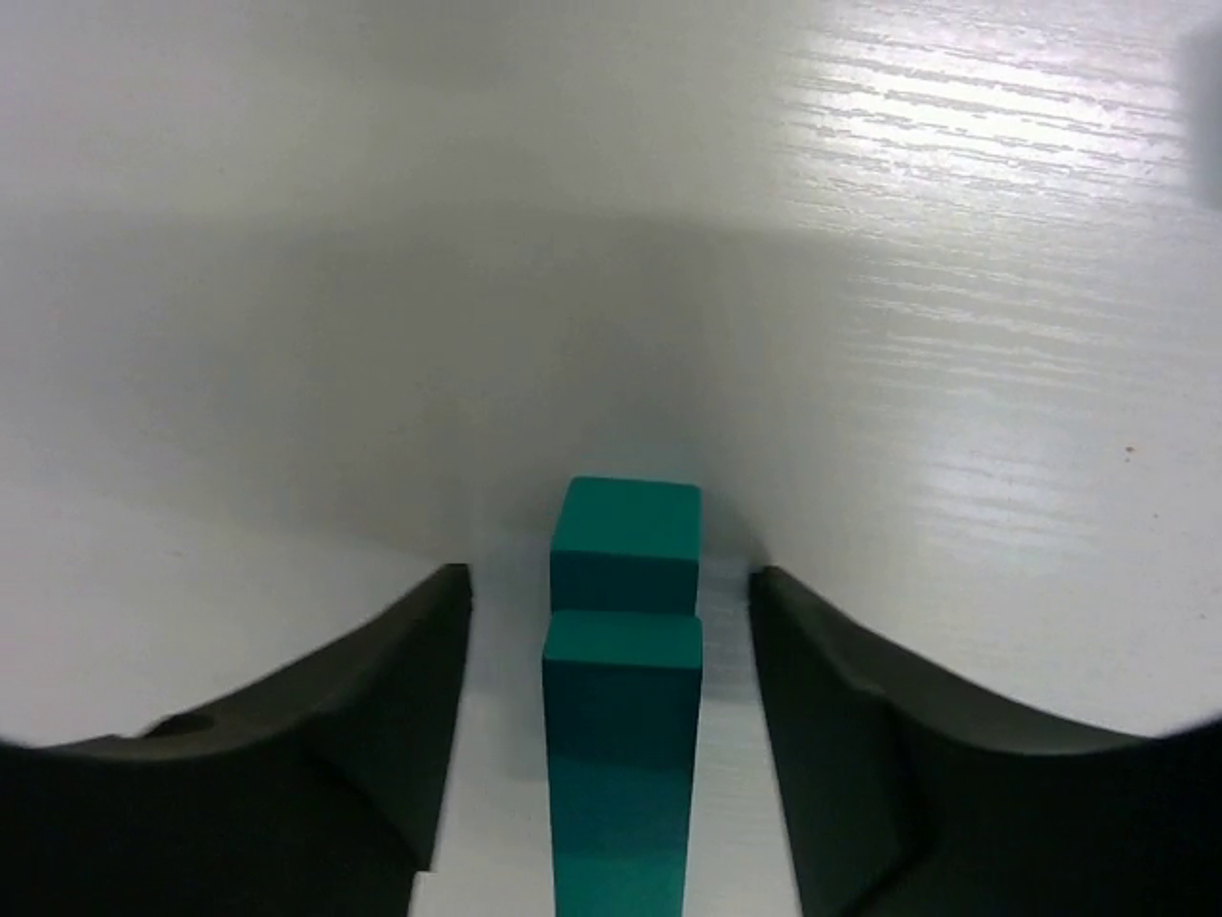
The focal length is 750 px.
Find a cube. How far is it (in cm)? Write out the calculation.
Location: (625, 543)
Endpoints: (553, 543), (700, 548)
Size in pixels = √((700 − 553)² + (548 − 543)²) = 147 px
Real size ≈ 2.4 cm
Depth = focal length × real size / size in pixels = 750 × 2.4 / 147 = 12.2 cm
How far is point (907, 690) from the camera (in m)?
0.083
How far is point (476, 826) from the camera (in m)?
0.195
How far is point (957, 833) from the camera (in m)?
0.059
